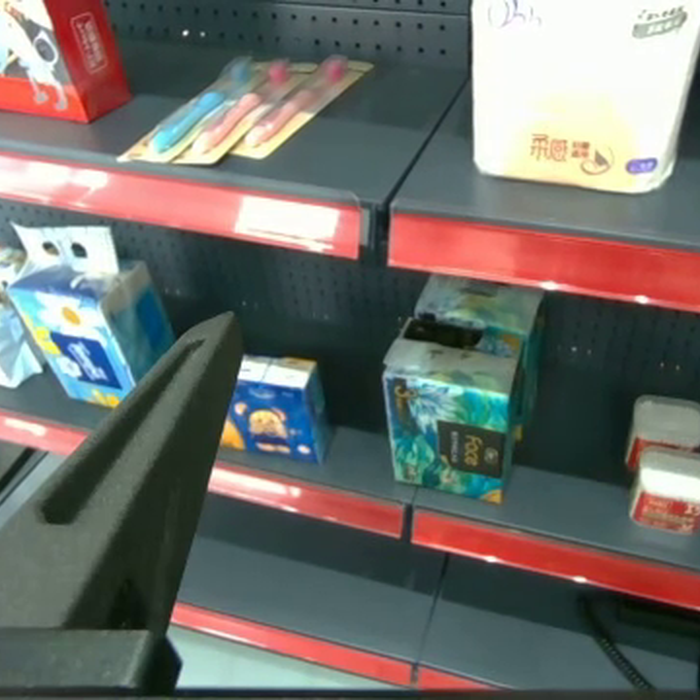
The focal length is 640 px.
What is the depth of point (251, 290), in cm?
90.1
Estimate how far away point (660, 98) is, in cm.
44.4
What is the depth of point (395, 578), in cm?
103.3
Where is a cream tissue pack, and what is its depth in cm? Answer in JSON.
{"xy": [582, 65], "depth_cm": 44.1}
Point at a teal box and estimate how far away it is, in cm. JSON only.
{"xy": [94, 314], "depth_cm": 71.0}
